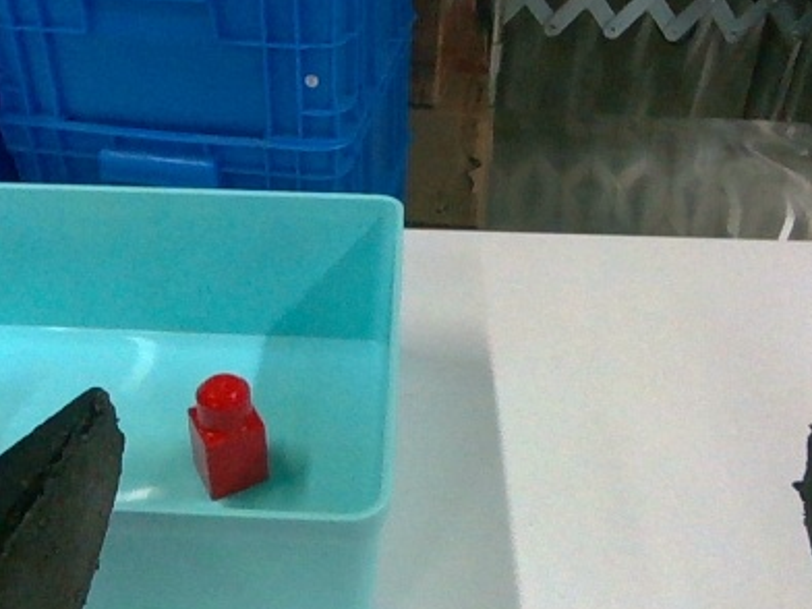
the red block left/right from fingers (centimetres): 8.0 to the left
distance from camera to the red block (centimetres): 39.2
